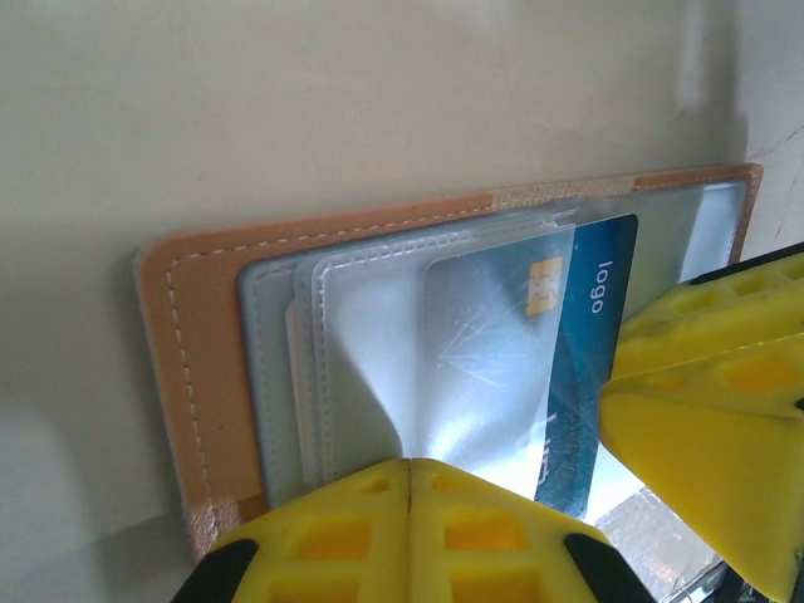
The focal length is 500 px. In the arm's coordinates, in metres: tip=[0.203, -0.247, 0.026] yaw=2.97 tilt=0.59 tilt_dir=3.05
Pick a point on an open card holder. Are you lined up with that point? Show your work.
Open card holder: pixel (189, 339)
Spot straight below the gripper: (377, 448)
Offset right in the picture ≈ -0.032 m
Offset up in the picture ≈ 0.037 m
Picture right, in the arm's axes = (cos(yaw), sin(yaw)) = (cos(2.97), sin(2.97)) = (-0.985, 0.171)
Picture up, in the arm's axes = (-sin(yaw), cos(yaw)) = (-0.171, -0.985)
Move = offset right × picture right + offset up × picture up = -0.032 × (-0.985, 0.171) + 0.037 × (-0.171, -0.985) = (0.025, -0.042) m
Target = tip + move = (0.203, -0.247) + (0.025, -0.042) = (0.228, -0.289) m
Length of the move = √(0.025² + (-0.042)²) = 0.049 m
Lined up (within 0.02 m)? 0.049 ≥ 0.02, so no
